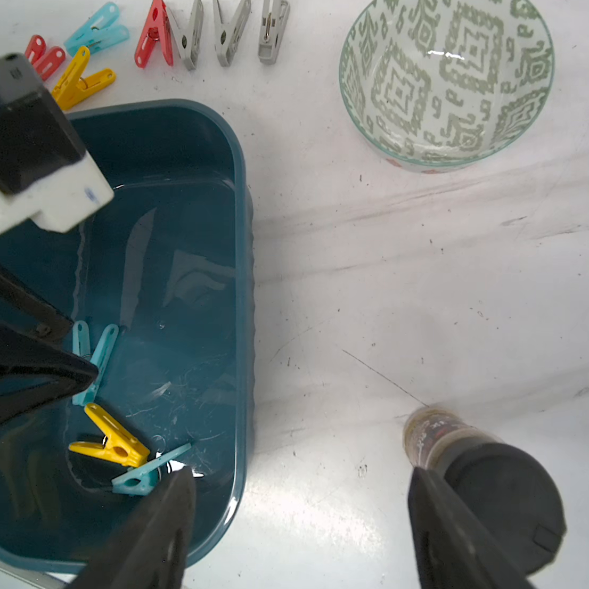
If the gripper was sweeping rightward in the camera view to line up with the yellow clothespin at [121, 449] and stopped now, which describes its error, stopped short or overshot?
overshot
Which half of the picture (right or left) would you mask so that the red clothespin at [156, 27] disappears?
left
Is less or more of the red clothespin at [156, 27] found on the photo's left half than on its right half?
more
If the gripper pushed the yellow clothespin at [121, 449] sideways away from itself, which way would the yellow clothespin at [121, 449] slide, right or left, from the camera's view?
left
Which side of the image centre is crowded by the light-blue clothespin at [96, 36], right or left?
left
